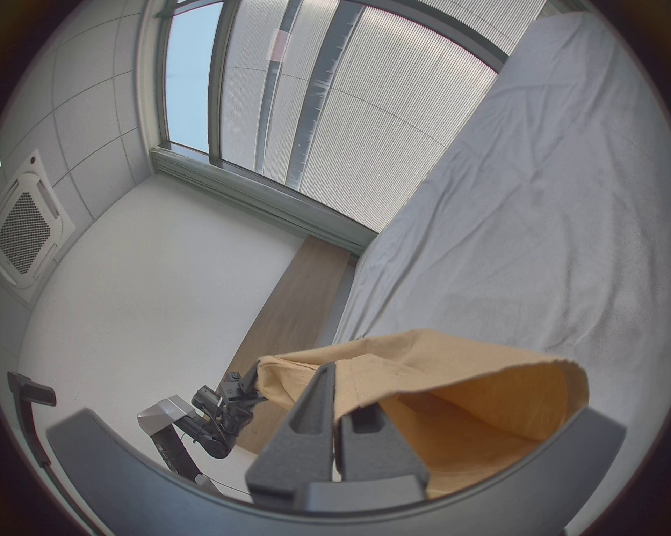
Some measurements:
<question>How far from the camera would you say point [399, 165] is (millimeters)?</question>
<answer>988 mm</answer>
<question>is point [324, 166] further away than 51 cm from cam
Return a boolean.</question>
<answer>True</answer>
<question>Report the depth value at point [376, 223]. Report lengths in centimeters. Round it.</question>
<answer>135 cm</answer>
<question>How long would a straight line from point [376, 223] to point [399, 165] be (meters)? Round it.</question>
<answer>0.47 m</answer>
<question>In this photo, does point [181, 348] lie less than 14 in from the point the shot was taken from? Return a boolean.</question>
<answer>False</answer>
